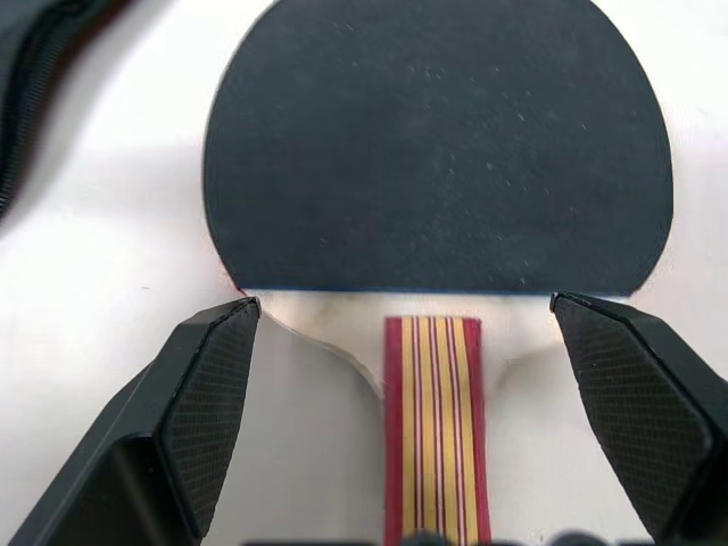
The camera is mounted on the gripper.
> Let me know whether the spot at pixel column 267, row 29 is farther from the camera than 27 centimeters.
No.
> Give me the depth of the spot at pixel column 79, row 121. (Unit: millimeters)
147 millimeters.
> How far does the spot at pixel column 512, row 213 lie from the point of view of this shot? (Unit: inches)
5.0 inches.
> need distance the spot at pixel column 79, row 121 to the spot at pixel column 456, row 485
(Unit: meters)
0.159 meters.
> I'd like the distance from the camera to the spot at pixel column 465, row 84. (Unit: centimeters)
13.6 centimeters.
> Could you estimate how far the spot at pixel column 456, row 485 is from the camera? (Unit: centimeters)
10.3 centimeters.
